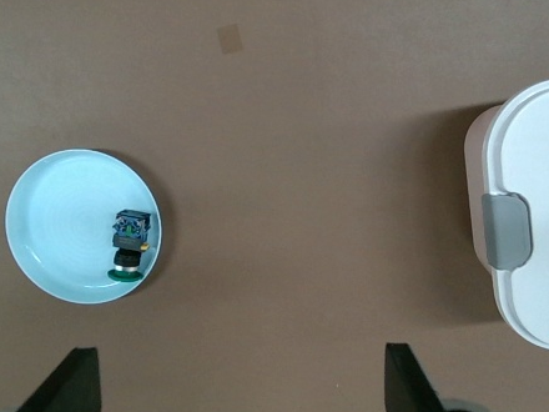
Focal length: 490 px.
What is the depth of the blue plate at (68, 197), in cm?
58.2
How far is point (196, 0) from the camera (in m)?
0.539
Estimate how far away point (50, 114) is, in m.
0.564
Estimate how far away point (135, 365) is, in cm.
60.1
